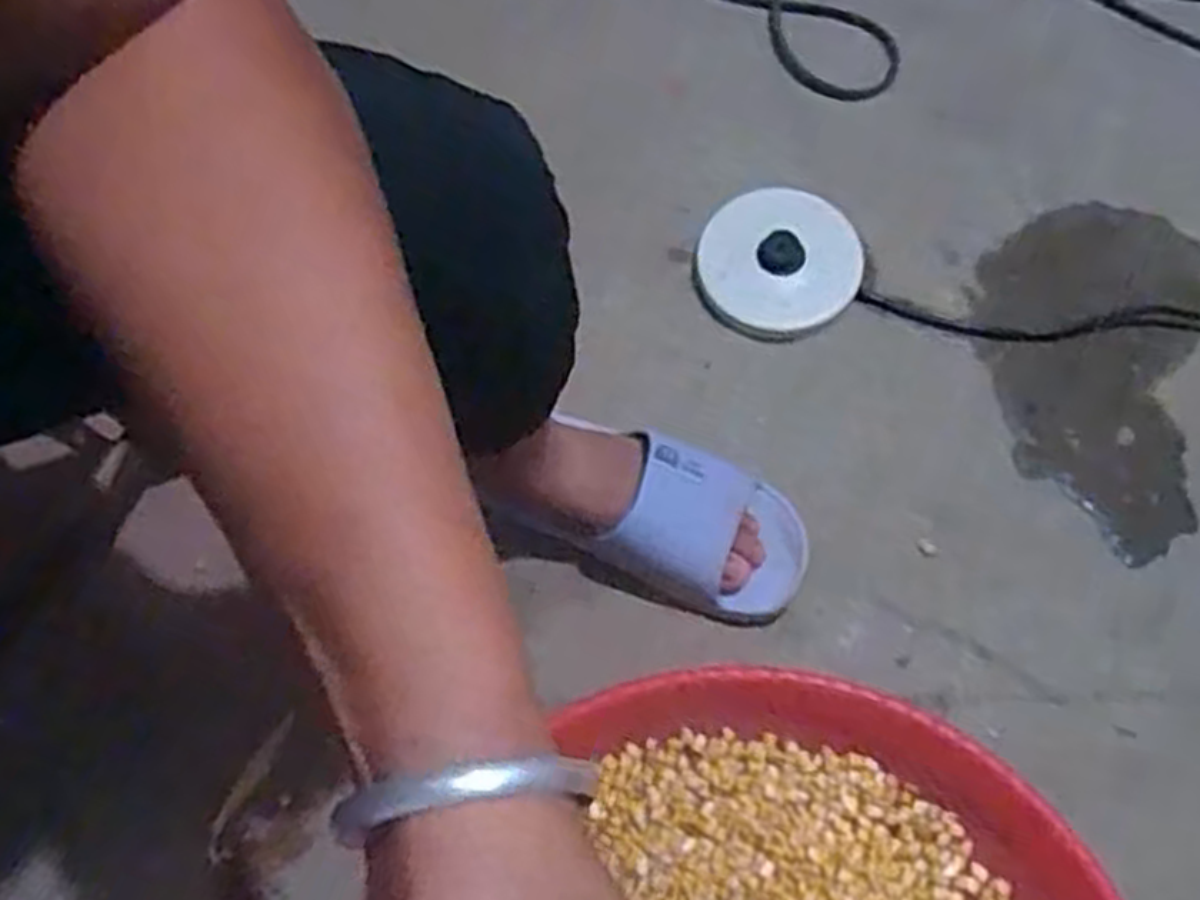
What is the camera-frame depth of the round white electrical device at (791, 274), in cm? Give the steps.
Edge pixels: (692, 264), (866, 264)
Physical size parallel to the image plane ≈ 13.2 cm
Size in pixels = 866 - 692 = 174 px
Focal length ≈ 1100 px
Depth = focal length × physical size / size in pixels = 1100 × 13.2 / 174 = 83.4 cm
